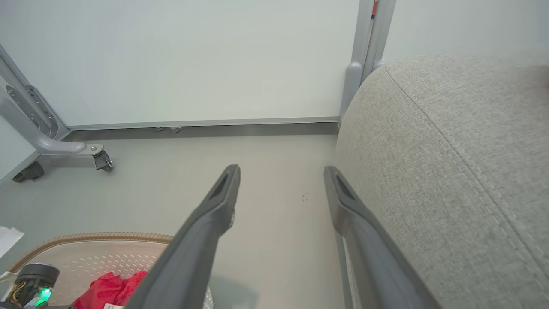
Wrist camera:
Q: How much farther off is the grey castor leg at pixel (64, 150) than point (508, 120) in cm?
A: Roughly 46.3 cm.
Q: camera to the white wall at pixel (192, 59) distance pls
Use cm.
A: Roughly 54.7 cm.
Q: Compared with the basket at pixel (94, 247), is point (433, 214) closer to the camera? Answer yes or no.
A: yes
